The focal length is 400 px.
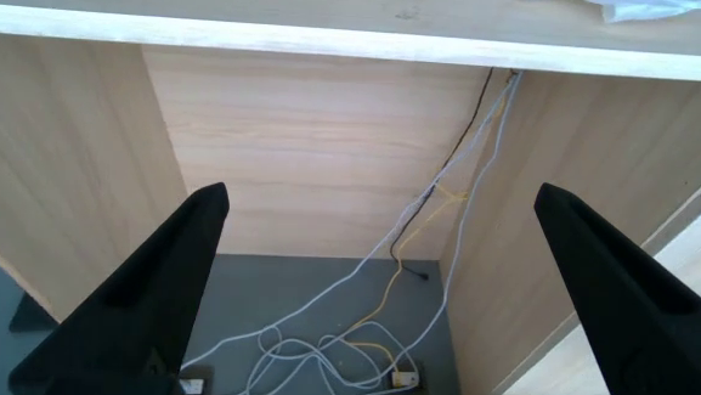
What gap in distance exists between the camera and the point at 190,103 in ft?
2.979

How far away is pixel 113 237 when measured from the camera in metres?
0.733

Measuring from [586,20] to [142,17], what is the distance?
0.299 m

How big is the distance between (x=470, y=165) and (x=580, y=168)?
1.266 feet

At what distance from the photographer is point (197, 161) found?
40.30 inches

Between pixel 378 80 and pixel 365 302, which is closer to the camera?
pixel 378 80

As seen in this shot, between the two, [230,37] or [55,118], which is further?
[55,118]

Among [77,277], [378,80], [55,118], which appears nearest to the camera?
[55,118]

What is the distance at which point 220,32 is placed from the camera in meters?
0.256

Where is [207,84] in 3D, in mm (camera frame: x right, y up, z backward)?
(-300, 237, -876)

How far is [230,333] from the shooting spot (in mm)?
1120

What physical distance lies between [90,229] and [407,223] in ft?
2.538

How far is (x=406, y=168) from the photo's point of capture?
3.391ft

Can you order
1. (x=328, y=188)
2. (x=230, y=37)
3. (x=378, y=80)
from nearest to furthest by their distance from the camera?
(x=230, y=37) < (x=378, y=80) < (x=328, y=188)

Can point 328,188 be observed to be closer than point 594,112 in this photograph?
No

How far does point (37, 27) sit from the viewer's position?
0.257 metres

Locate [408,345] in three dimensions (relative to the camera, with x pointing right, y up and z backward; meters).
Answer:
(0.164, -0.412, -1.124)

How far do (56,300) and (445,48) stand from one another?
0.648m

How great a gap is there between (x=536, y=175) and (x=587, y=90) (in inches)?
7.10

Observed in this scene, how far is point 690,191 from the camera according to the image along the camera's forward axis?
436 mm

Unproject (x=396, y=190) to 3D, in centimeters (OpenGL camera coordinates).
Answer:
(12.5, 1.8, -108.7)

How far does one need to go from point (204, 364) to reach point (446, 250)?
741 mm

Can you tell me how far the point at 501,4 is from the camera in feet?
1.016
